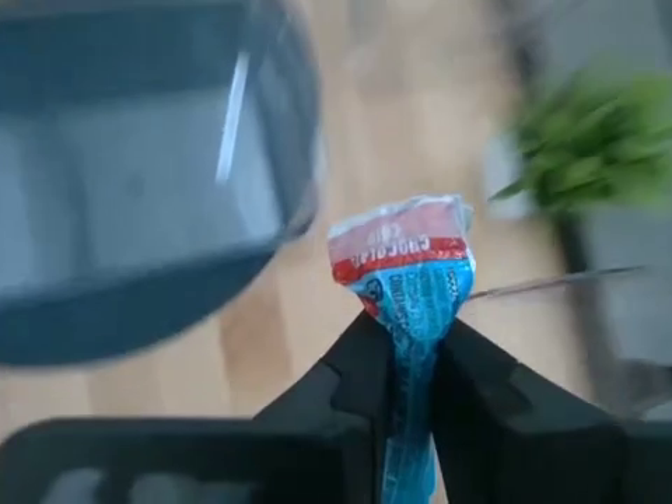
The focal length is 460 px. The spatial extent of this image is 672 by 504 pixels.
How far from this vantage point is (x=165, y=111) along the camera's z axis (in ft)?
1.177

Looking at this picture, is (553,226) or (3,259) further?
(553,226)

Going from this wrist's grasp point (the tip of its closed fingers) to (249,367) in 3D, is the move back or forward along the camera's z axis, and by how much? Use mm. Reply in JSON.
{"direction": "forward", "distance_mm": 236}

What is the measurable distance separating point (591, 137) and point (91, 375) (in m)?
0.367

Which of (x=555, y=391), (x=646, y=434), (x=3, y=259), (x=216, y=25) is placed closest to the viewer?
(x=646, y=434)

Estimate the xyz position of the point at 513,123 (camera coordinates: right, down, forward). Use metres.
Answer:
(0.161, -0.116, 0.402)

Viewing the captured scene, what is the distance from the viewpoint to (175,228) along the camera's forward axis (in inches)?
13.71

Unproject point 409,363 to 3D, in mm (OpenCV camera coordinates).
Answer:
(14, 21, 85)

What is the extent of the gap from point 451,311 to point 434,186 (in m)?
0.312

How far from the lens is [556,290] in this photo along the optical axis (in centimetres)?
38.2

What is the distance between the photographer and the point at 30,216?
336 mm

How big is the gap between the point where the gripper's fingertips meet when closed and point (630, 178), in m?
0.233

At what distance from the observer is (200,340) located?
0.342 metres

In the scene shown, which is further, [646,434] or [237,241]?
[237,241]

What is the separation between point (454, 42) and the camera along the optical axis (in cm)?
40.4

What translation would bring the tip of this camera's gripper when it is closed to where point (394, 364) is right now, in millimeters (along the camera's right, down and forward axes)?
(-6, 3, -25)

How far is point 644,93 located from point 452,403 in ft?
0.849

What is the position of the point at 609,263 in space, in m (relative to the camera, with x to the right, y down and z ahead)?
(0.240, 0.010, 0.382)

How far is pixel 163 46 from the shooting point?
36.5cm

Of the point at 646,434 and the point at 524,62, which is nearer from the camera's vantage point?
the point at 646,434

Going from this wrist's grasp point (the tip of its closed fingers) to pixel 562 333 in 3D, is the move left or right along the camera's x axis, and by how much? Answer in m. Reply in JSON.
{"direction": "right", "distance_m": 0.177}

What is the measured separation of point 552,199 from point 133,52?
33.3 centimetres

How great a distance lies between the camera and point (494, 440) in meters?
0.058

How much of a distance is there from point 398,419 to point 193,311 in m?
0.283

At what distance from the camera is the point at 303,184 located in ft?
1.203

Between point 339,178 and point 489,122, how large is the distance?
0.484 feet

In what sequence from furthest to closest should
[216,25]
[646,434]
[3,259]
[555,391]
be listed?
[216,25] > [3,259] > [555,391] > [646,434]
